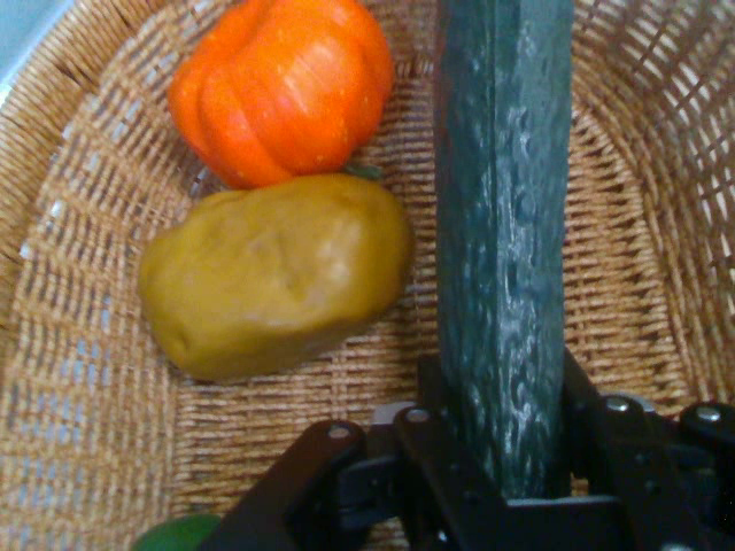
I'd like the distance from the camera to the cucumber seen at 507,229. Round it.
Answer:
15 cm
I'd like the distance from the camera to the surface at 221,312. Round it.
Answer:
21 cm
I'd like the distance from the camera to the potato seen at 276,276. Round it.
Answer:
21 cm
I'd like the distance from the camera to the basket floor seen at 70,379. Round it.
Answer:
23 cm
I'd like the distance from the camera to the surface at 101,168. Round it.
Answer:
26 cm
I'd like the distance from the camera to the surface at 218,497. Round it.
Answer:
24 cm
Using depth, how far is the basket floor seen at 70,379 from the cucumber seen at 507,229? Round it.
Answer:
16 cm
what depth is the surface at 471,256 at
Round it.
Answer:
15 cm
